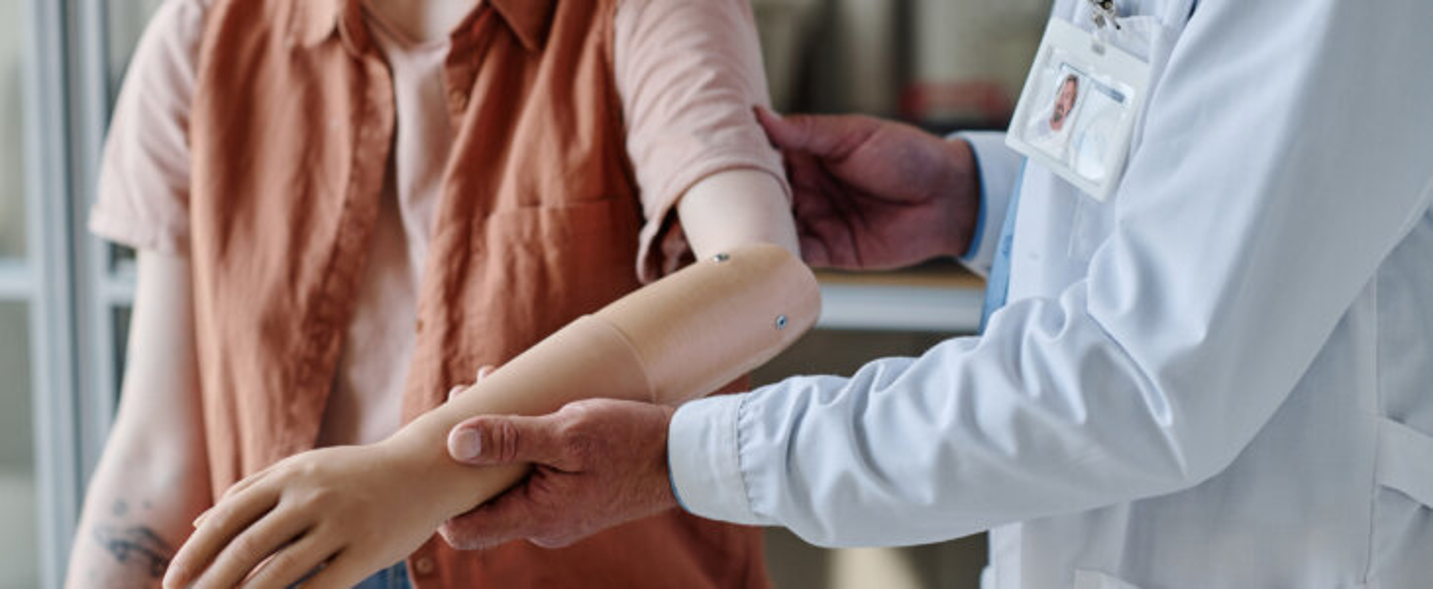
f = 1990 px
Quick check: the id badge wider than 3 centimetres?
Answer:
yes
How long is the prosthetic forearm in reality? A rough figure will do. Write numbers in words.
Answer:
twenty-six centimetres
